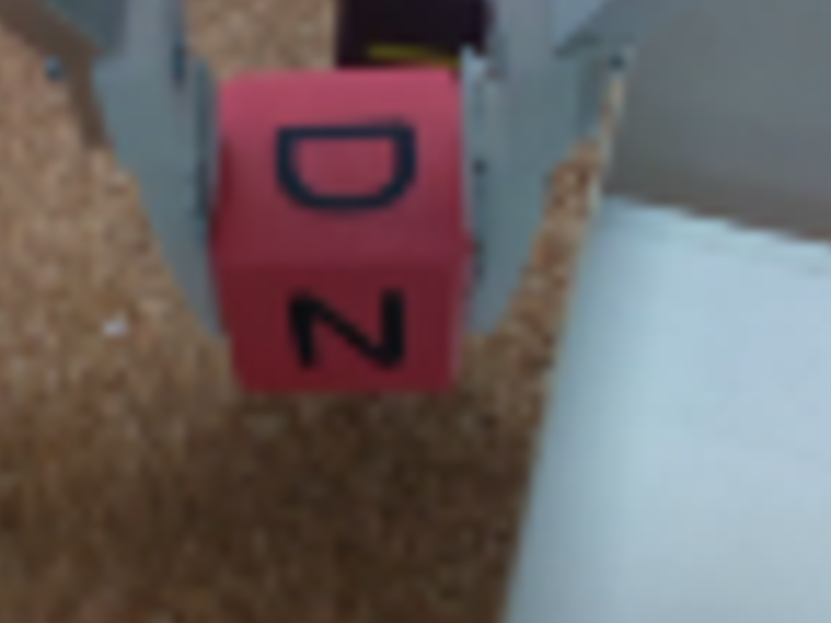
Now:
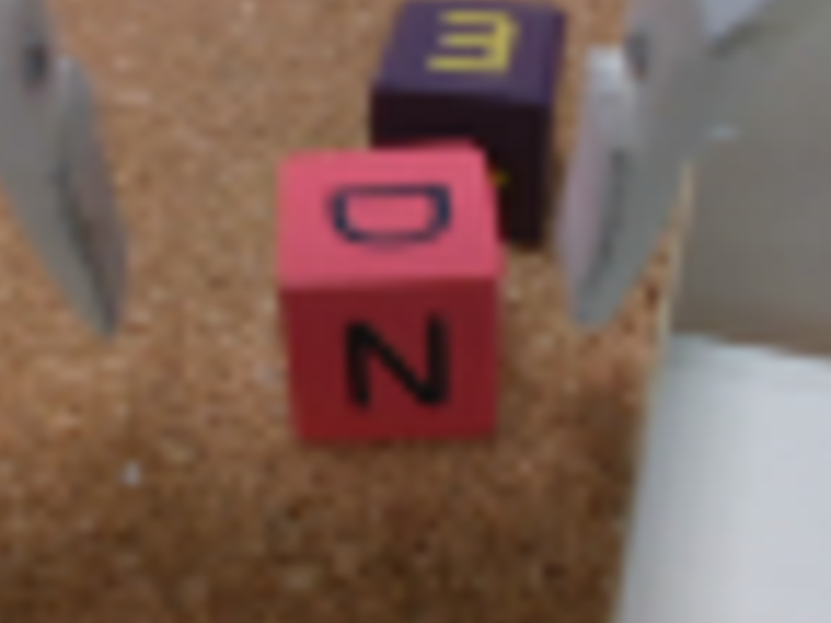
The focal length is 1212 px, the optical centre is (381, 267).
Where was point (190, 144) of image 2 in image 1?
hidden
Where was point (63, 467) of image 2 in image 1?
[52, 319]
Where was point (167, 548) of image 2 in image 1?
[149, 395]
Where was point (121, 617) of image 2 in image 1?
[110, 455]
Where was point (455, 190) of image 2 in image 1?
moved
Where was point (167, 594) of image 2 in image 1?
[150, 436]
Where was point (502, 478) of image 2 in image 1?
hidden
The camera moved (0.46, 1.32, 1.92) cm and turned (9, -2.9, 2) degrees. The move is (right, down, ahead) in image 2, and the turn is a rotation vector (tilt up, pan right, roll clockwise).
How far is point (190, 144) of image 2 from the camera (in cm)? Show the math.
Same point in image 1: hidden, so can't triangulate
Estimated depth ≈ 27.2 cm
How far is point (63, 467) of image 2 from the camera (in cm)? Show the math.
Same point in image 1: (52, 319)
Lens distortion: small
With the camera's turn undone = (52, 319) rotated by (-9, 2.9, -2) degrees = (117, 521)
Disparity in x = 117 - 63 = 54 px
Pixels from centre = 117 - 381 = -264 px
Depth = (focal length * move right - pixels from centre * move ahead) / disparity = (1212 * 0.46 - (-264) * 1.92) / 54 = (557.52 - (-506.88)) / 54 = 1064.4 / 54 = 19.7 cm
